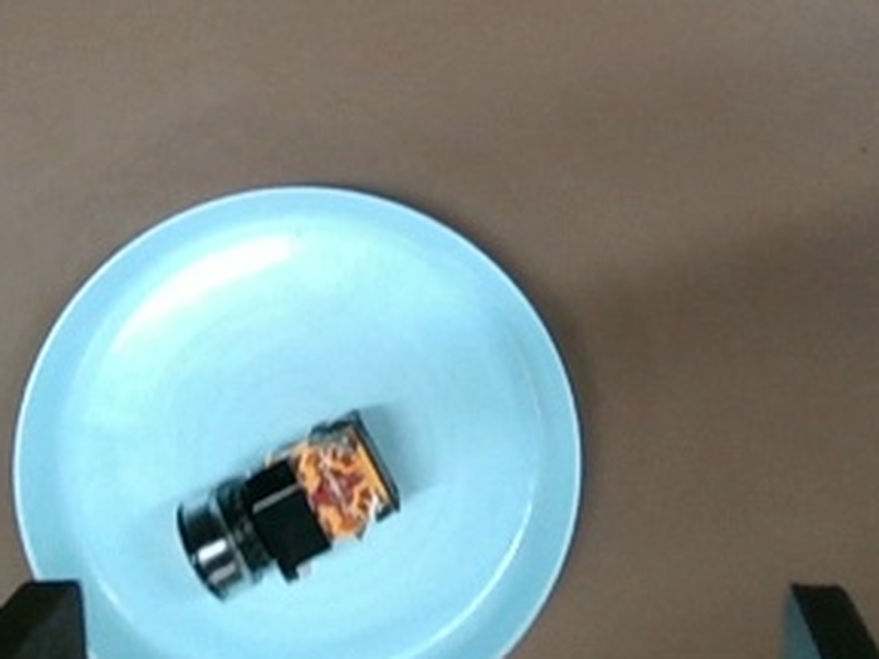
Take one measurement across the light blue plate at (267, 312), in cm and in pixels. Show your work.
True size ≈ 18.5 cm
Opposite edges: (16, 468), (578, 468)
Size in the image = 578 - 16 = 562 px
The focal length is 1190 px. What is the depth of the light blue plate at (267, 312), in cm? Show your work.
Distance = focal length · true size / size in the image = 1190 · 18.5 / 562 = 39.2 cm
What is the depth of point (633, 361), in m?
0.415
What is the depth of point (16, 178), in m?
0.398
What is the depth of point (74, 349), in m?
0.388
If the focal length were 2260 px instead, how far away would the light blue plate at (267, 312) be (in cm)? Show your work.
Distance = focal length · true size / size in the image = 2260 · 18.5 / 562 = 74.4 cm
